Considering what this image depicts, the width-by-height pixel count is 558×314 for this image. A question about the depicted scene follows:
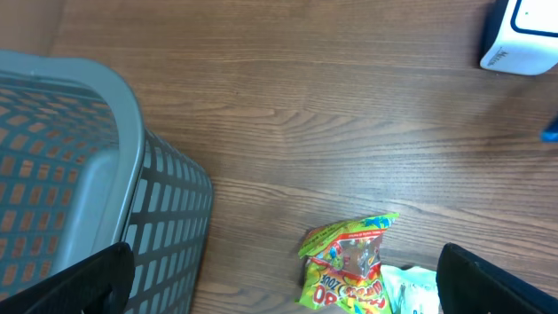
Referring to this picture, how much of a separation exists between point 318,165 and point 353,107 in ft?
0.359

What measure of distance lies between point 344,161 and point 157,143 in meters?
0.281

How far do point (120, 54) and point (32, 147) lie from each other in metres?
0.252

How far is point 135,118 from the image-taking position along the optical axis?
19.5 centimetres

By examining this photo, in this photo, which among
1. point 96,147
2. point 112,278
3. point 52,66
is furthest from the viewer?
point 96,147

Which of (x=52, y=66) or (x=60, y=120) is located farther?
(x=60, y=120)

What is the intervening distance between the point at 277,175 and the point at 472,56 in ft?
1.180

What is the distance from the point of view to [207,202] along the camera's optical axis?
0.423 m

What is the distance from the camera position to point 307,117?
0.471m

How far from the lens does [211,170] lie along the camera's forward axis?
0.481m

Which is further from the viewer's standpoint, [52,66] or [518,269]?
[518,269]

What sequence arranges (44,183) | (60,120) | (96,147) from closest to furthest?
(60,120) < (44,183) < (96,147)

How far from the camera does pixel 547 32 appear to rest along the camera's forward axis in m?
0.368

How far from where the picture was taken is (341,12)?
49.5 centimetres

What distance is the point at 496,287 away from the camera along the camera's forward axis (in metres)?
0.066

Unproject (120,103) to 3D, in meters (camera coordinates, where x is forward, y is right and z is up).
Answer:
(0.201, -0.110, 0.037)

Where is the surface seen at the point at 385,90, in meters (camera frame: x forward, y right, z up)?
(0.459, 0.171, 0.107)

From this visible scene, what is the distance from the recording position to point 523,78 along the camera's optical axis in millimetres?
427

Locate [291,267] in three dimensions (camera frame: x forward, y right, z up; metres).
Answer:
(0.433, 0.019, -0.167)

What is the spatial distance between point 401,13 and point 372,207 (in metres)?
0.326

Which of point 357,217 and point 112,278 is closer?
point 112,278

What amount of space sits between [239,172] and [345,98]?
211 millimetres

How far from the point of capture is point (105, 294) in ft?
0.228
